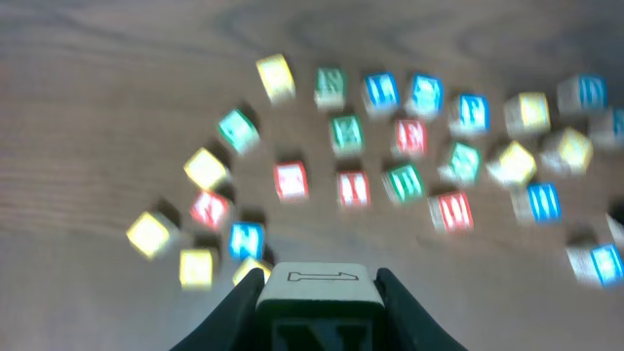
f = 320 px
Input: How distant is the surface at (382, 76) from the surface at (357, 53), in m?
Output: The distance is about 0.056m.
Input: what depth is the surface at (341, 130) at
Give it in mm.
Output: It's about 333mm away.
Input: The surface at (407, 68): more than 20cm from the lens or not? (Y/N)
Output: Y.
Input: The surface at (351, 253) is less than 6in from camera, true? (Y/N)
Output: N.
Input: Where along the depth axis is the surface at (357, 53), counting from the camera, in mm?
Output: Maybe 376mm.
